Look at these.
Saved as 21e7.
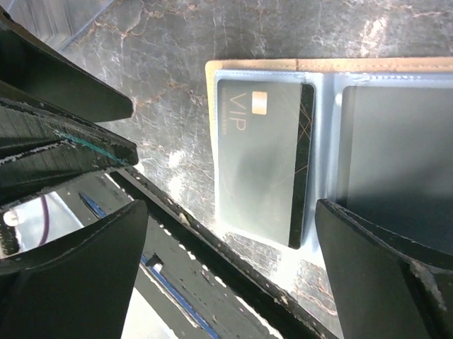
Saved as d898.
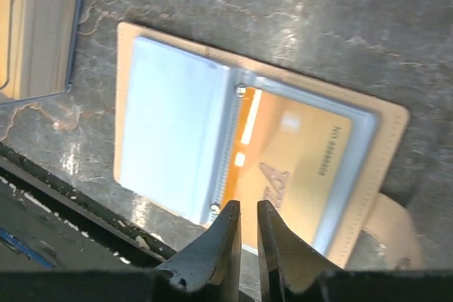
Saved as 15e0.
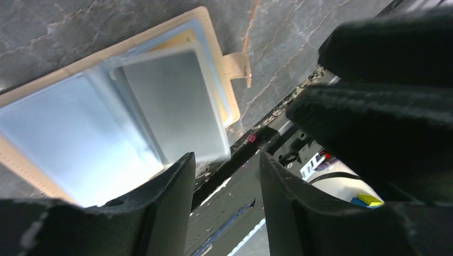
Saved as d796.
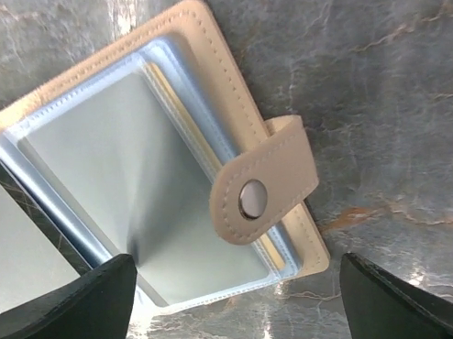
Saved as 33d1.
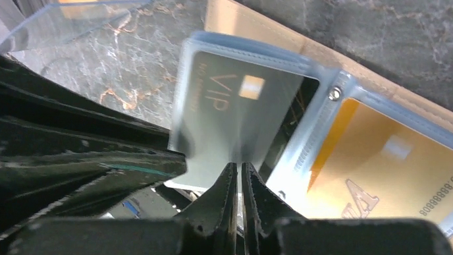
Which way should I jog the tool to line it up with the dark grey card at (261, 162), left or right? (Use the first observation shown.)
Relative to the gripper, the dark grey card at (261, 162) is on the right.
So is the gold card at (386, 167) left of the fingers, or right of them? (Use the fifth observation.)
Aligning the TCP with the gold card at (386, 167) requires a shift to the right.
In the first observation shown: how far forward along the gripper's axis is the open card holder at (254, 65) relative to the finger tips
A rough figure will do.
The fingertips would draw even with the open card holder at (254, 65) after a forward move of 6 cm.
